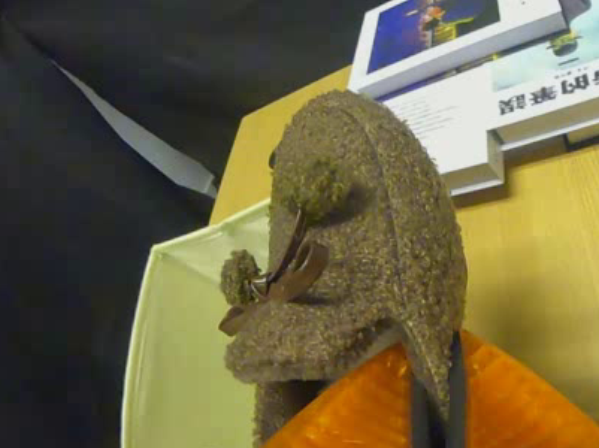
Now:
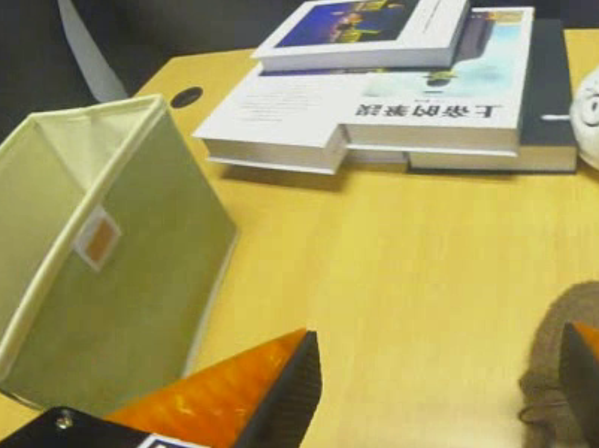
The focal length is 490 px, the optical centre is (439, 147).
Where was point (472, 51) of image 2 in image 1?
[578, 4]
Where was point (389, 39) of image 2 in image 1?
[491, 23]
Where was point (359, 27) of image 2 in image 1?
[448, 20]
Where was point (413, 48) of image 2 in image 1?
[523, 24]
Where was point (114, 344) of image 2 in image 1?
out of view
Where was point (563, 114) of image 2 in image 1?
out of view
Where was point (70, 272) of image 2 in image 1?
hidden
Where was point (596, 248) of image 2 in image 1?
out of view
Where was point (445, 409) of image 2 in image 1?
out of view
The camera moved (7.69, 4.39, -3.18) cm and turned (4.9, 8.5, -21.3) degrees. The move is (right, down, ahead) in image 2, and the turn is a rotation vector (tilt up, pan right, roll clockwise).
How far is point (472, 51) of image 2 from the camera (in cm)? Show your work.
Same point in image 1: (578, 4)
Lens distortion: too large to triangulate
Estimated depth: about 51.3 cm
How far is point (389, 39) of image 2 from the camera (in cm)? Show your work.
Same point in image 1: (491, 23)
Lens distortion: too large to triangulate
Estimated depth: about 50.8 cm
